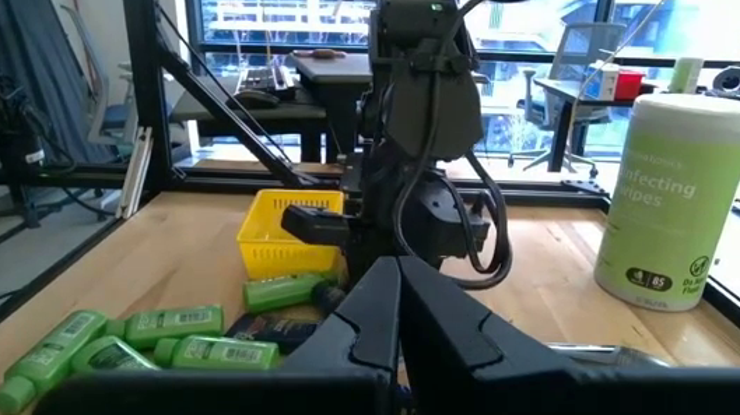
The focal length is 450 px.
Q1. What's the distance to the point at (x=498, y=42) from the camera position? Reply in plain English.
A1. I'd estimate 11.1 ft.

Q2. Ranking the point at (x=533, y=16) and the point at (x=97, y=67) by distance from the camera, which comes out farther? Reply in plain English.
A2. The more distant is the point at (x=533, y=16).

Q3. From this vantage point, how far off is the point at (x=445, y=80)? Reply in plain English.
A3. Estimated at 0.9 ft.

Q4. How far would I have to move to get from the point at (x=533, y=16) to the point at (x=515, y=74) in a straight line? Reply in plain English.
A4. About 1.4 ft, straight-line.

